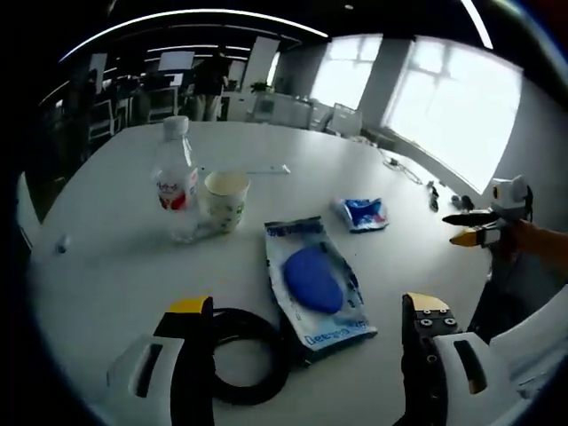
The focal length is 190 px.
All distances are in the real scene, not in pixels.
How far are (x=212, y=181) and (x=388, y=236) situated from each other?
37.9 cm

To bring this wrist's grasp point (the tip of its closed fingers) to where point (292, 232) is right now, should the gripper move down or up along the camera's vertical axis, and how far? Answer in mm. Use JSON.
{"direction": "up", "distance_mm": 29}

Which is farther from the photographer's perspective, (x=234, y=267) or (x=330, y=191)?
(x=330, y=191)

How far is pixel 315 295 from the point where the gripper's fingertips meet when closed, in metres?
0.115

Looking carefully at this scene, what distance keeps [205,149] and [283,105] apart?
1624 millimetres

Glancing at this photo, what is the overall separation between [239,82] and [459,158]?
17.906 feet

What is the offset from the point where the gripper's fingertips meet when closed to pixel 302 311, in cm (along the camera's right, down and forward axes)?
(0.2, 6.1, 8.3)

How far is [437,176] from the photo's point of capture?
175.2 centimetres

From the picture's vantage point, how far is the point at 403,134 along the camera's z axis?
2.112 m

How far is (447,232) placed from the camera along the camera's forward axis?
550mm

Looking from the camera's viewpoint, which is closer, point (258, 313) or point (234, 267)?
point (258, 313)

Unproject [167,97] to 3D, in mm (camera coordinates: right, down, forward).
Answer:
(-1720, -1543, 1537)

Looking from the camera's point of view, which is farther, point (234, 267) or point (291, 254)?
point (291, 254)

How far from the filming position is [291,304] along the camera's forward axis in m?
0.209

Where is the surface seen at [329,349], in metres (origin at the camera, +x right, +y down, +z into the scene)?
(0.029, 0.143, 0.169)

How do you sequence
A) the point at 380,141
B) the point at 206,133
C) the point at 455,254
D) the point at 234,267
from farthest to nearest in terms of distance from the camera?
the point at 380,141, the point at 206,133, the point at 455,254, the point at 234,267

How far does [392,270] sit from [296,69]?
5755 mm

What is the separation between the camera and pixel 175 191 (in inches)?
7.27

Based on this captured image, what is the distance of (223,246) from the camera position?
0.860 ft

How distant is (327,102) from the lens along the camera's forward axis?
3401 mm

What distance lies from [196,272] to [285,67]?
622.3 cm

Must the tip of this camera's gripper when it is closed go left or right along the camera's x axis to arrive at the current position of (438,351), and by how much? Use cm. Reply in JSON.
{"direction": "right", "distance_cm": 5.8}

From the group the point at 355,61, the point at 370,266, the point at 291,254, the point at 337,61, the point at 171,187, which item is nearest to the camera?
the point at 171,187

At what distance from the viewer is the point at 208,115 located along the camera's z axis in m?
2.081

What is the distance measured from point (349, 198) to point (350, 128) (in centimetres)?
186.3

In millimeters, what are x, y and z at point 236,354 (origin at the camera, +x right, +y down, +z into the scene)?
(-70, 143, 152)

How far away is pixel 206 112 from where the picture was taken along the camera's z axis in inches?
80.35
